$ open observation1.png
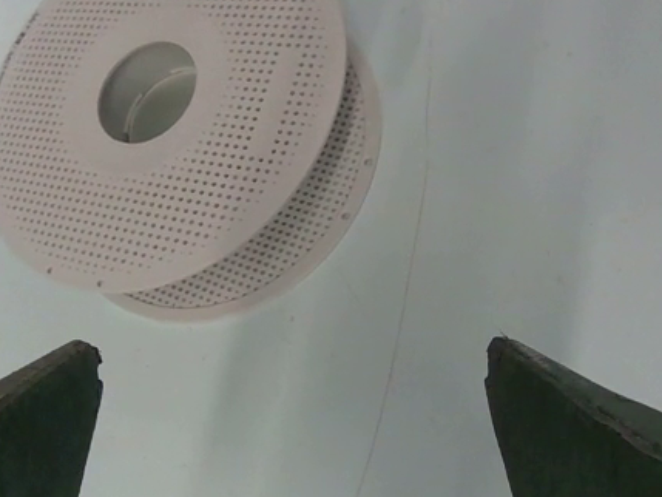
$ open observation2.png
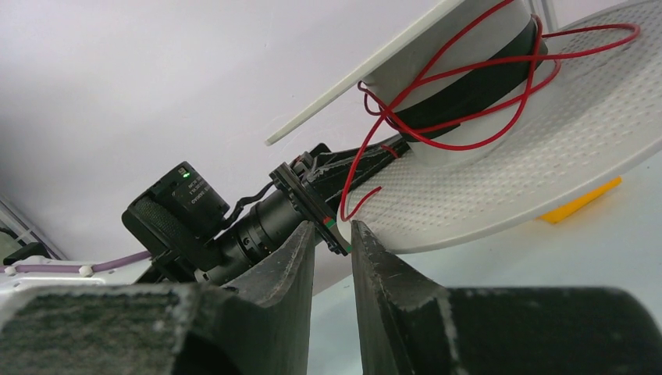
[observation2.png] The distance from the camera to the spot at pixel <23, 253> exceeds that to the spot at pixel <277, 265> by 0.276 meters.
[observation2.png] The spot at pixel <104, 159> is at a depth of 0.579 meters.
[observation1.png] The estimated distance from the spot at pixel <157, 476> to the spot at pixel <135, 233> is 0.123 meters.
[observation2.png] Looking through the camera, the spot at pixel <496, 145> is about 0.167 meters away.
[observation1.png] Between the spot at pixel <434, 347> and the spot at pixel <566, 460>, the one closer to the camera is the spot at pixel <566, 460>.
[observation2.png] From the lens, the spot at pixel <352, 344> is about 0.515 meters away.
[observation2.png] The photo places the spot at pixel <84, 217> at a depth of 0.601 meters.
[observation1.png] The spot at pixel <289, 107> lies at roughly 0.282 meters from the camera.
